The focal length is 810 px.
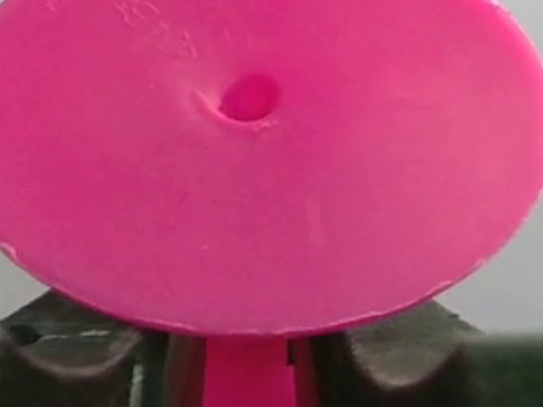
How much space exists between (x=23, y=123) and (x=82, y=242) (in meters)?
0.017

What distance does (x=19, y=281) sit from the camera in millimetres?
651

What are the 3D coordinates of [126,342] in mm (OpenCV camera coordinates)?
(-14, 13, 78)

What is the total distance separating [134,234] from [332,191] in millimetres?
22

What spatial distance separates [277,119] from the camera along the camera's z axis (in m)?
0.094

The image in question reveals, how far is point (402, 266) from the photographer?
0.085 m

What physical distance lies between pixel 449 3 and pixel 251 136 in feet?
0.105

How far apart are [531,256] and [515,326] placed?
5.9 centimetres

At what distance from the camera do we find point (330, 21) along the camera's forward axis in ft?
0.329

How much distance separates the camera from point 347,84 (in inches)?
3.79

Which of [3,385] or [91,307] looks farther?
[91,307]

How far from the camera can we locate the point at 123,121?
9.4 cm

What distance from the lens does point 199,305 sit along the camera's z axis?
0.083 meters

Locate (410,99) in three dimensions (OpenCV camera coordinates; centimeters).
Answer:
(1.7, -1.3, 9.6)

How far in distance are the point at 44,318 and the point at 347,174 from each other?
3.6 cm

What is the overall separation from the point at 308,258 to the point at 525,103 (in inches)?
1.29

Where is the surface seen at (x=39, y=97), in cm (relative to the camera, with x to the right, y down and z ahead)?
(-2.8, -1.3, 9.5)

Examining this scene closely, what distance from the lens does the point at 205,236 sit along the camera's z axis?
8.7 cm

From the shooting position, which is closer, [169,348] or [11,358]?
[11,358]

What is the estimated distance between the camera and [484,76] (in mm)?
96

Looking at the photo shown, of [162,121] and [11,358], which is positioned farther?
[162,121]
